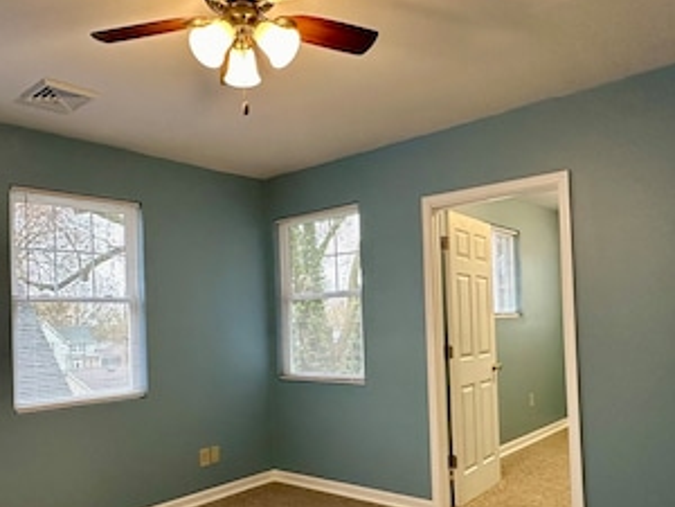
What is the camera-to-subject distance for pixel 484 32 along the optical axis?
8.84 feet

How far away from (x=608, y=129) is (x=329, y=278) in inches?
82.2

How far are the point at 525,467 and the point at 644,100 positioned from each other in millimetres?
3002

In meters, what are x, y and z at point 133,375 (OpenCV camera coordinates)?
(-1.37, 0.83, 3.90)

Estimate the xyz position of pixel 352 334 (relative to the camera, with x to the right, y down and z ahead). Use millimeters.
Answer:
(92, 617, 4393)

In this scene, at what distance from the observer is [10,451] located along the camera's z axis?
317cm

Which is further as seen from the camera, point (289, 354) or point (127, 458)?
point (289, 354)

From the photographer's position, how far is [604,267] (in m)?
3.32

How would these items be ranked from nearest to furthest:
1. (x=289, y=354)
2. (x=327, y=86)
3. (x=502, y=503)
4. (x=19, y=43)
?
(x=19, y=43)
(x=327, y=86)
(x=502, y=503)
(x=289, y=354)

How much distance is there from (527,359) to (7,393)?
4595 mm

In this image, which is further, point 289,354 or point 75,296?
point 289,354

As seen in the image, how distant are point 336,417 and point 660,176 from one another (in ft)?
8.38

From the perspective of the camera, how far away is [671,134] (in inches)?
125

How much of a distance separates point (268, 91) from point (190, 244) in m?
1.53

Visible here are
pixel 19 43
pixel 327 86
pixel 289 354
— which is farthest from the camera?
pixel 289 354

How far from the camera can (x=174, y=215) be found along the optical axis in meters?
4.24

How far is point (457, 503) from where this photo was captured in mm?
3900

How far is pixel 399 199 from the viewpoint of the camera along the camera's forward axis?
4164 millimetres

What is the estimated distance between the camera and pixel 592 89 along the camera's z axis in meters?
3.42

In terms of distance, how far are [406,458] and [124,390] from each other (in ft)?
6.30

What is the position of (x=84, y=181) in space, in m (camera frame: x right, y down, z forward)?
(-1.58, -0.42, 3.73)

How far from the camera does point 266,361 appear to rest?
475 cm

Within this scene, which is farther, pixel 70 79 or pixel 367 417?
pixel 367 417
